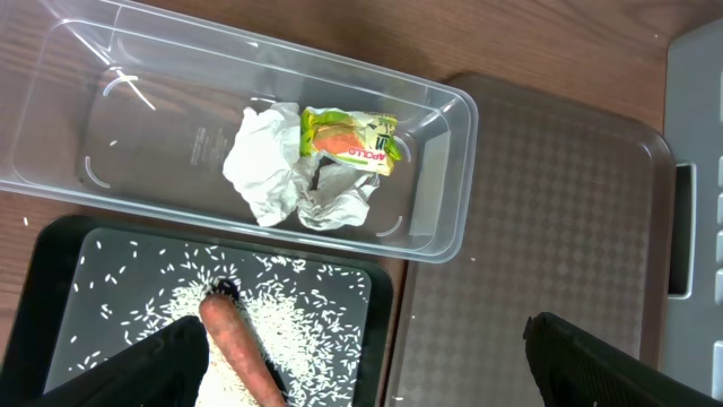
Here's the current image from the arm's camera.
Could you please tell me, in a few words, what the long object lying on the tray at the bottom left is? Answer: An orange carrot
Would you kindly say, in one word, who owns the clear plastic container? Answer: Unknown
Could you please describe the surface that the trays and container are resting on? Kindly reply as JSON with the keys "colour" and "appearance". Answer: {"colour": "brown", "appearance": "wood grain"}
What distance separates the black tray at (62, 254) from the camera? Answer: ~0.291 m
